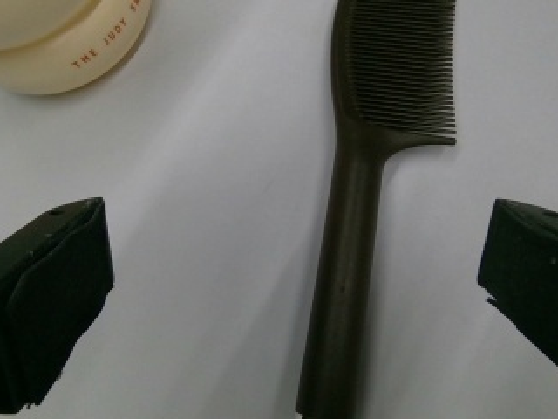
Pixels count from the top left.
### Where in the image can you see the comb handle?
x=347, y=262

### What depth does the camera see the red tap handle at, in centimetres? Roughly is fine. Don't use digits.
red tap handle not visible

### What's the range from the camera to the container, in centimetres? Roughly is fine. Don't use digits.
sixteen centimetres

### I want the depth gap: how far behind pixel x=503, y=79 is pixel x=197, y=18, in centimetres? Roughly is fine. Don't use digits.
three centimetres

